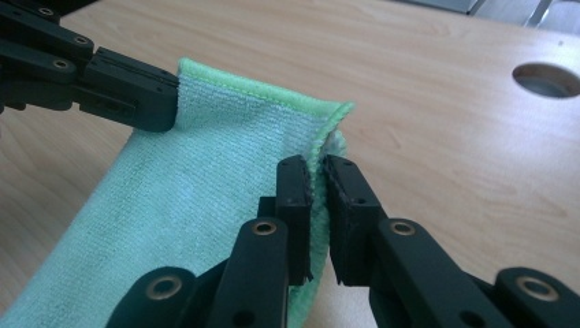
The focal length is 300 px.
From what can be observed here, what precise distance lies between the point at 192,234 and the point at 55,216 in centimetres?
14.8

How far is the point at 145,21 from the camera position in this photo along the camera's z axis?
38.1 cm

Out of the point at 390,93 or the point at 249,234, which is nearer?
the point at 249,234

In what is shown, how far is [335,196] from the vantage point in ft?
0.273

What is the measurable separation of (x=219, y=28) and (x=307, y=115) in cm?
29.8

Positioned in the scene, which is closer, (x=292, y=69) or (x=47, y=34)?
(x=47, y=34)

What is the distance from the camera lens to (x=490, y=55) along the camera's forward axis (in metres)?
0.273

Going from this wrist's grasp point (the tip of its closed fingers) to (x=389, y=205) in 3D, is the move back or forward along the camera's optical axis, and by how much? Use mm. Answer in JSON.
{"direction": "forward", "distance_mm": 72}

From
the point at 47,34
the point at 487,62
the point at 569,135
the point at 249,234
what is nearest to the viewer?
the point at 249,234

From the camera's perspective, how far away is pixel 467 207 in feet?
0.588

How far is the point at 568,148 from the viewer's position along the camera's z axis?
0.200 m

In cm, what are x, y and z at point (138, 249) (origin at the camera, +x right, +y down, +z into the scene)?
(-6.1, 3.5, 11.9)

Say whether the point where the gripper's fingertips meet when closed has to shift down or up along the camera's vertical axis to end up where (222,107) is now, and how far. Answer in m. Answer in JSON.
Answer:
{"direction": "up", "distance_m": 0.029}

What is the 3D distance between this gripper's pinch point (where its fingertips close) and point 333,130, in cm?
2.3

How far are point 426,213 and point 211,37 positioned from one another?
0.290m

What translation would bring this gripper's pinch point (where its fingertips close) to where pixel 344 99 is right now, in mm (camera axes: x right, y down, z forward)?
(37, -61, 139)

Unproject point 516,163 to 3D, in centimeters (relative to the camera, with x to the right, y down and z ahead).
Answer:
(15.1, 0.0, 19.6)

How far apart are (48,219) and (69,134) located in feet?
0.283

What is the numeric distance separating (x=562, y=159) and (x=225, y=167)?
0.724 feet

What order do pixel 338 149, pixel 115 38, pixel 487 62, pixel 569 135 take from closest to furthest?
1. pixel 338 149
2. pixel 569 135
3. pixel 487 62
4. pixel 115 38

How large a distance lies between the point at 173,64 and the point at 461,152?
10.93 inches

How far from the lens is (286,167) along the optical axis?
0.092m

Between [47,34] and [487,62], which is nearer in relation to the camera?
[47,34]

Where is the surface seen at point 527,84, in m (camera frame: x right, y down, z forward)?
(0.198, -0.066, 0.245)

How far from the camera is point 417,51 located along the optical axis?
11.26 inches

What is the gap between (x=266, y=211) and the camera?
3.14 inches

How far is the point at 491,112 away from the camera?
22.7cm
